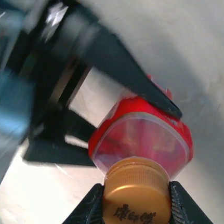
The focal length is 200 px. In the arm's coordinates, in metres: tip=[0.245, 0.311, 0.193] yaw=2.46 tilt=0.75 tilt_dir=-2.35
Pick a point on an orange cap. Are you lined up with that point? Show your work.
Orange cap: at (136, 204)
Spot straight below the gripper: (125, 183)
Offset right in the picture ≈ -0.002 m
Offset up in the picture ≈ -0.002 m
Picture right, in the arm's axes = (cos(yaw), sin(yaw)) = (cos(2.46), sin(2.46)) = (-0.777, 0.630)
Picture up, in the arm's axes = (-sin(yaw), cos(yaw)) = (-0.630, -0.777)
Move = offset right × picture right + offset up × picture up = -0.002 × (-0.777, 0.630) + (-0.002) × (-0.630, -0.777) = (0.003, 0.000) m
New position = tip + move = (0.245, 0.311) + (0.003, 0.000) = (0.248, 0.311) m
Distance to move = √(0.003² + 0.000²) = 0.003 m
Lined up (within 0.02 m)? 0.003 < 0.02, so yes
